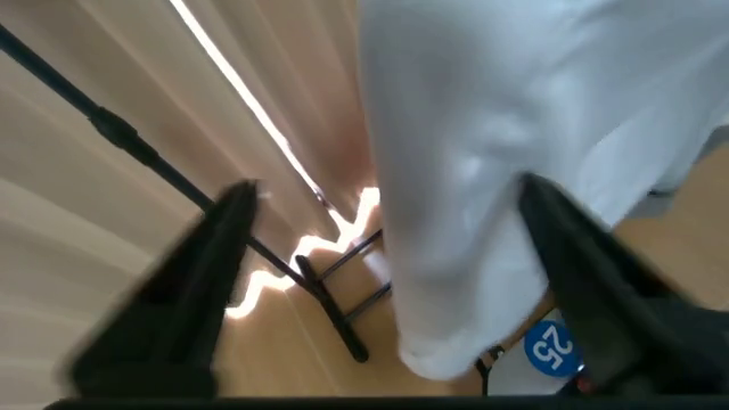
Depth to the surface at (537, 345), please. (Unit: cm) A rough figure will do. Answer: approx. 71 cm
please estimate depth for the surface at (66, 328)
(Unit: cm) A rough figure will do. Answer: approx. 91 cm
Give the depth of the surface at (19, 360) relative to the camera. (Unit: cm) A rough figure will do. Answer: approx. 92 cm
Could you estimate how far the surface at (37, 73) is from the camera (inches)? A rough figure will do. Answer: approx. 15 in
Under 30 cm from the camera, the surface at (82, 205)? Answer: no
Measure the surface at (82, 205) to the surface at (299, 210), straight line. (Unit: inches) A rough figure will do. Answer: approx. 20 in
